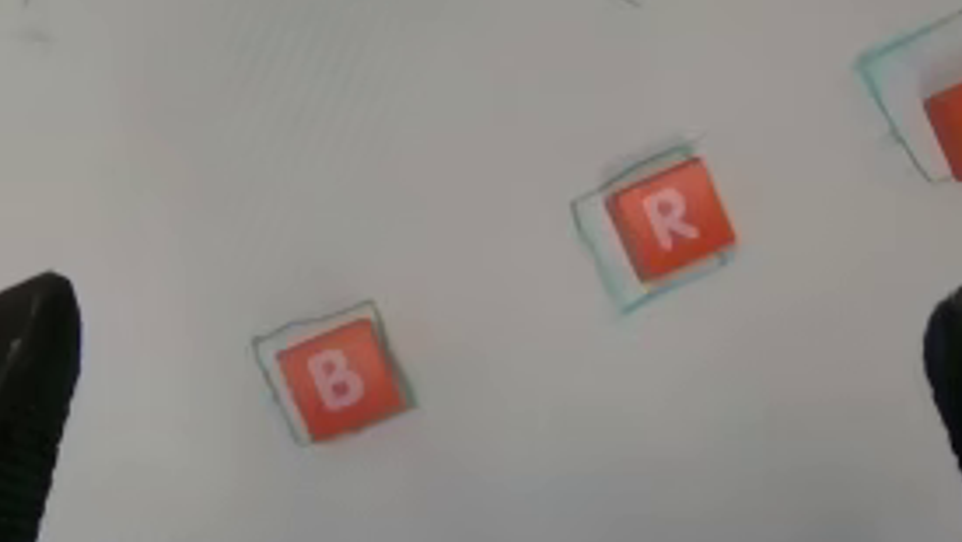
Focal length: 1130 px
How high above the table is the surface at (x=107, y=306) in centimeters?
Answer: 0.0 cm
